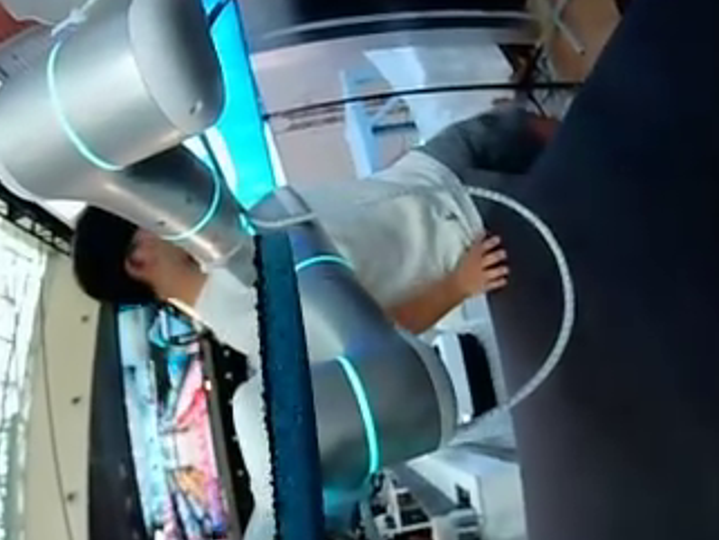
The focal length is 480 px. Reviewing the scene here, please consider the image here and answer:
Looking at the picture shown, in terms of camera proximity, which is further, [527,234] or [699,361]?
[527,234]

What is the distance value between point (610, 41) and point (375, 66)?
202.8 centimetres

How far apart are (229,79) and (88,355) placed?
526.3 centimetres

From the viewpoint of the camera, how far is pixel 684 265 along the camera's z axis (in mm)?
360

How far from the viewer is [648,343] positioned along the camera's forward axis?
43.0 centimetres

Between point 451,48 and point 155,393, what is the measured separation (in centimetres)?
568.5

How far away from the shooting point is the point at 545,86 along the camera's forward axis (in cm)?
176.4

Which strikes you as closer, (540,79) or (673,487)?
(673,487)

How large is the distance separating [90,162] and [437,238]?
26.02 inches

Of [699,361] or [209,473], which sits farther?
[209,473]

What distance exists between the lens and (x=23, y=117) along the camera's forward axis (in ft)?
0.855

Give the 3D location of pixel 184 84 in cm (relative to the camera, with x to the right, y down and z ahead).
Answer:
(-11.1, -12.9, 28.5)

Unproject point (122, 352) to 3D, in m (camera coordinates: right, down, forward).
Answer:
(-3.287, 1.048, 5.922)

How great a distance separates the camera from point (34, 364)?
479.5 cm

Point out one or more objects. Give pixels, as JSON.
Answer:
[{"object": "insole", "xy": [283, 408]}]

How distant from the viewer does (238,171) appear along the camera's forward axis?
5.015 ft

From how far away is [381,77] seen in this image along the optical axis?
239.1cm

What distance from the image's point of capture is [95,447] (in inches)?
199.75
